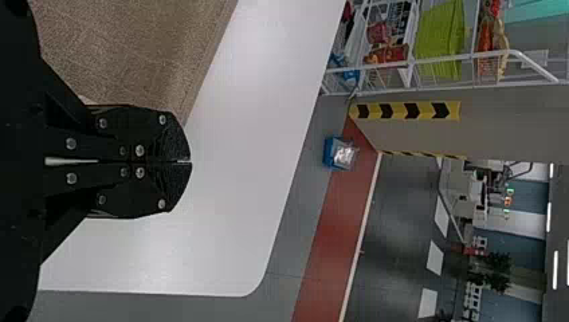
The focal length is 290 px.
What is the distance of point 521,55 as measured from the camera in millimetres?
1190

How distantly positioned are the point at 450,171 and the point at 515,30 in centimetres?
498.9

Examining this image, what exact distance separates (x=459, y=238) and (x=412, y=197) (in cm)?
694.5

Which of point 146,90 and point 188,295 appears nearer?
point 146,90

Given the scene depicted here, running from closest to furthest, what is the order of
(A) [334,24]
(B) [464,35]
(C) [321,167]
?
1. (A) [334,24]
2. (B) [464,35]
3. (C) [321,167]

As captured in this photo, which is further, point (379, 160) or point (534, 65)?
point (379, 160)

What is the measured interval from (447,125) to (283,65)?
2.035 metres

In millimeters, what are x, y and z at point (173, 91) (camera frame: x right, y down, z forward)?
(-121, -72, 306)

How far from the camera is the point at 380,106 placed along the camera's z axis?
2235 millimetres

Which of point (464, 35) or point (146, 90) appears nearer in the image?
point (146, 90)

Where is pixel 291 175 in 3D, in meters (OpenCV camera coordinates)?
(0.005, 0.025, 0.473)

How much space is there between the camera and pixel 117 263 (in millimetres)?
273

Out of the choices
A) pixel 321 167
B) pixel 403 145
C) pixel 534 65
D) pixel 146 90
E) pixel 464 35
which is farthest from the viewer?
pixel 403 145

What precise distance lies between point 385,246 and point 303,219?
2011mm

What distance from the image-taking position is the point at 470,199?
24.194ft

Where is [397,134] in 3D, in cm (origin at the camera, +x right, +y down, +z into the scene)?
(93.1, -21.4, 248.5)

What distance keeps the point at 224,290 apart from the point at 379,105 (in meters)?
2.097

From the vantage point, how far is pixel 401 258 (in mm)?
4220

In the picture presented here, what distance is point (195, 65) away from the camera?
322 millimetres

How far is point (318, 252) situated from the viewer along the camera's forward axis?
2252 millimetres

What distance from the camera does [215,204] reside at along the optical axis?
0.360 meters

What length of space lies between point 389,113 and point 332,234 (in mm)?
1069

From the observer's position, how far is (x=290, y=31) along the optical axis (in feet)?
1.477
